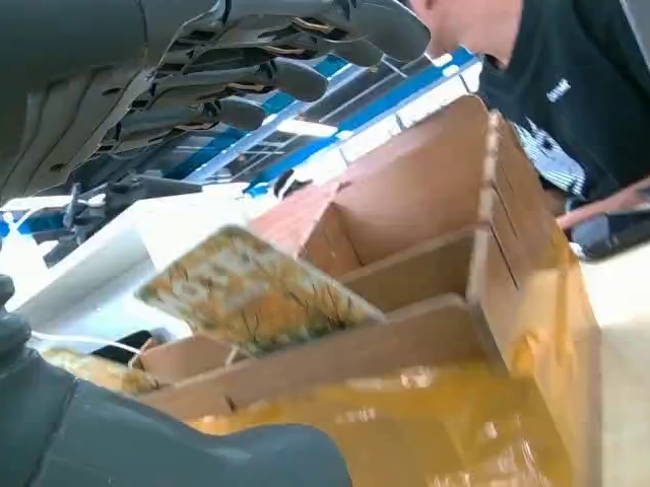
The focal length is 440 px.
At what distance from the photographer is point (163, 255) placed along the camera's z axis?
538 millimetres

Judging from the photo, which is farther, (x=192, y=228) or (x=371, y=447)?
(x=192, y=228)

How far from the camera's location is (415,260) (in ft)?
0.468

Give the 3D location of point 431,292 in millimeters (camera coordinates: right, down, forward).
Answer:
(35, 16, 145)

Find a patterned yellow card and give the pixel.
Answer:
(251,287)

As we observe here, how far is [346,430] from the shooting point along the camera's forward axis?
0.127 meters

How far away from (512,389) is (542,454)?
17 millimetres

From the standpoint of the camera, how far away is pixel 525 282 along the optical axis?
13.1 cm

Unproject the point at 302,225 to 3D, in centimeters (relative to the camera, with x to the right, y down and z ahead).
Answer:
(-1.4, -1.1, 27.1)

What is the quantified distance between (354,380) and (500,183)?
0.083m

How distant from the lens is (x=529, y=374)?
0.323ft

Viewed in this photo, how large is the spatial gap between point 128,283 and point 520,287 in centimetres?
62.5

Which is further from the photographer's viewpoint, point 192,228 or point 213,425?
point 192,228

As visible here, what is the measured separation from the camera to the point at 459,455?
10.9cm

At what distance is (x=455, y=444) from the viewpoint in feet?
0.358

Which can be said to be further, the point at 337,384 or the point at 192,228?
the point at 192,228

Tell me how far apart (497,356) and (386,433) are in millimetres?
41

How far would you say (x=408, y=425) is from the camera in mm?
115
